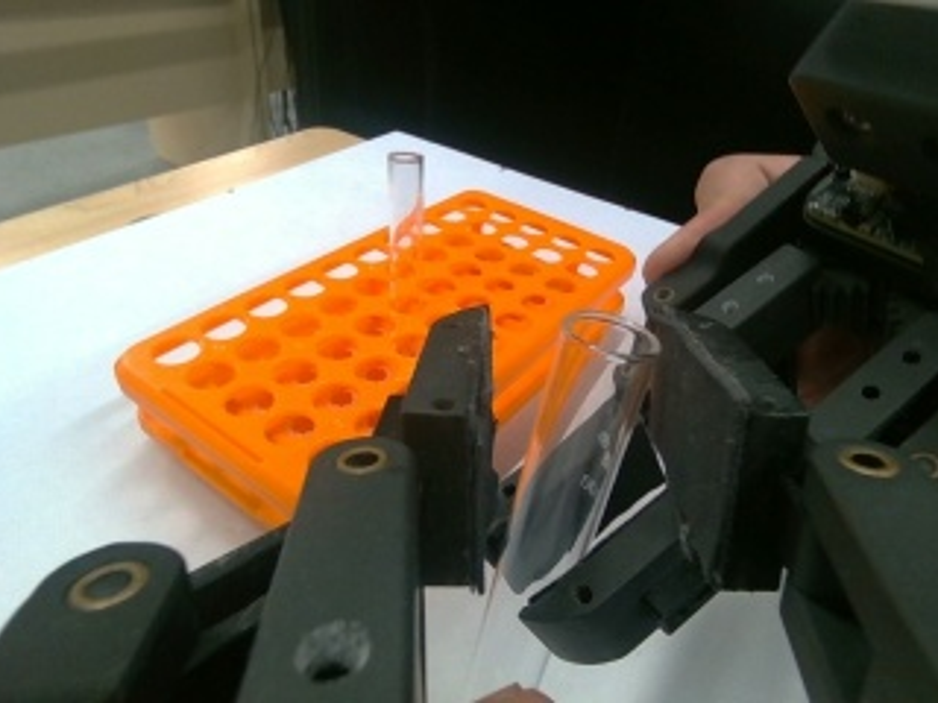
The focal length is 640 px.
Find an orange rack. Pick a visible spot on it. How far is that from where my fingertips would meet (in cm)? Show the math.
Where the fingertips would meet: pixel (566, 362), depth ≈ 11.2 cm
Orange rack: pixel (262, 382), depth ≈ 24.6 cm
Ahead = object depth - fingertip depth = 24.6 - 11.2 = 13.4 cm
Right of the fingertips ≈ -10.6 cm
Down from the fingertips ≈ 1.0 cm
Straight-line distance = √(ahead² + right² + down²) = √(13.4² + (-10.6)² + 1.0²) = 17.1 cm
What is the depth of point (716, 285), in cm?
13.9
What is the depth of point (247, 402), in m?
0.24
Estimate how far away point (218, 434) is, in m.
0.22
